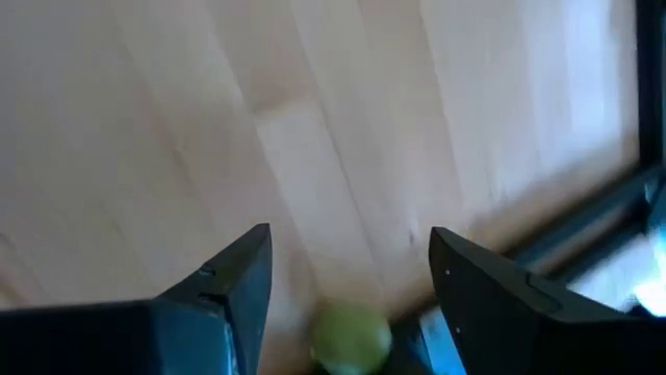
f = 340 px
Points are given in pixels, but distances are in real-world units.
Q: Straight-line distance, point (x=540, y=249) to point (x=290, y=243)?
A: 0.252 m
Q: Seen from the camera, which is farther off, point (x=212, y=272) or point (x=120, y=230)?
A: point (x=120, y=230)
Q: How far do you reckon point (x=212, y=272) is from point (x=120, y=22)?
A: 0.184 m
Q: How far would I have to move to get from point (x=76, y=283) to point (x=120, y=230) in a straight line?
A: 0.040 m
Q: the depth at point (x=540, y=249)?
A: 0.331 m
Q: Compared with point (x=120, y=22), is point (x=176, y=252) closer to the camera?
A: no
